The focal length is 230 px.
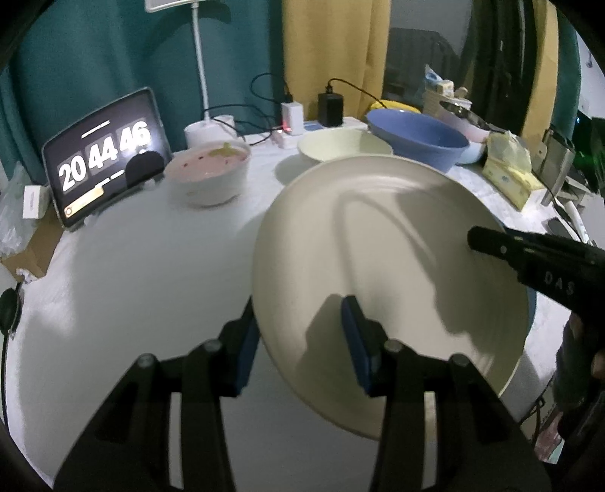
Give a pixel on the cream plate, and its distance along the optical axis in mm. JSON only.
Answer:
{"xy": [378, 273], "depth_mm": 140}

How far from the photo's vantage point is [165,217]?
28.0cm

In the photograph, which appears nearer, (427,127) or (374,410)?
(374,410)

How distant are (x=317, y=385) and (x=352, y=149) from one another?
1.024 feet

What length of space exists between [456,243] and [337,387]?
138mm

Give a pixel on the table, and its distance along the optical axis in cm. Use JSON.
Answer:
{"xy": [132, 265], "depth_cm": 22.2}

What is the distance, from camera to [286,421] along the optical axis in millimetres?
127

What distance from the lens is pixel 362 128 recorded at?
1.387ft

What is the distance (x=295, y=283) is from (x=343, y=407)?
0.066 m

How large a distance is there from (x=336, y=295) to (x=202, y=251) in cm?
17.0

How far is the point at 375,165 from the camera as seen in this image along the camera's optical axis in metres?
0.169

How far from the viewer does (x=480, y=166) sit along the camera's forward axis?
36.7 cm

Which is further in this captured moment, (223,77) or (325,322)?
(223,77)

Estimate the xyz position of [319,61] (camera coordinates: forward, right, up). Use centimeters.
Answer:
(34.5, 3.6, 35.1)

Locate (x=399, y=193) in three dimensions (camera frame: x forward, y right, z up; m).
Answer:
(0.171, 0.079, 0.041)

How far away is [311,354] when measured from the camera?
3.91 inches

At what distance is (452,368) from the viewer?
2.38 inches

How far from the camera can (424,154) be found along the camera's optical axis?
250mm

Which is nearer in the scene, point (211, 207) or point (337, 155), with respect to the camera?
point (211, 207)
